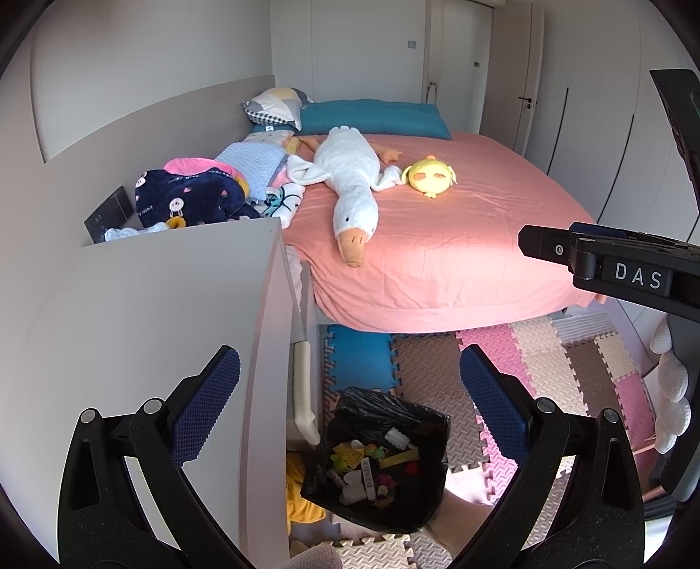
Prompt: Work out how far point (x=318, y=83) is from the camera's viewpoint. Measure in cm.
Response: 222.8 cm

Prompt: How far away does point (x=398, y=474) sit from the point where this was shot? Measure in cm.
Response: 67.8 cm

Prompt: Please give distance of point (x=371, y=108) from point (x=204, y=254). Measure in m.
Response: 1.780 m

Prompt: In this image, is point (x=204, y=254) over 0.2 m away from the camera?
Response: yes

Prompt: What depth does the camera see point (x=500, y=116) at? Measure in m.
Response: 2.315 m

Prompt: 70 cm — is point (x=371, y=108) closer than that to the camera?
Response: no

